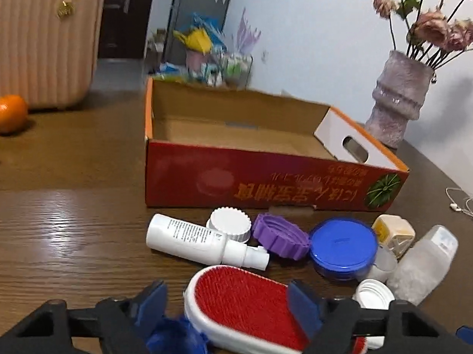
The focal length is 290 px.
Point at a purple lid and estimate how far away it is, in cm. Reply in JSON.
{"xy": [280, 235], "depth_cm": 23.2}
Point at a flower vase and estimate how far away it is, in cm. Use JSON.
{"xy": [398, 97], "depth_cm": 54.7}
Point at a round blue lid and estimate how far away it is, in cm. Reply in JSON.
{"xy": [343, 245], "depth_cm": 24.6}
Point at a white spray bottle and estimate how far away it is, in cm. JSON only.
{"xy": [199, 242], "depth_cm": 21.3}
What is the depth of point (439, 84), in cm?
61.6
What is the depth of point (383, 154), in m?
0.366
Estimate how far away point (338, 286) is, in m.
0.240
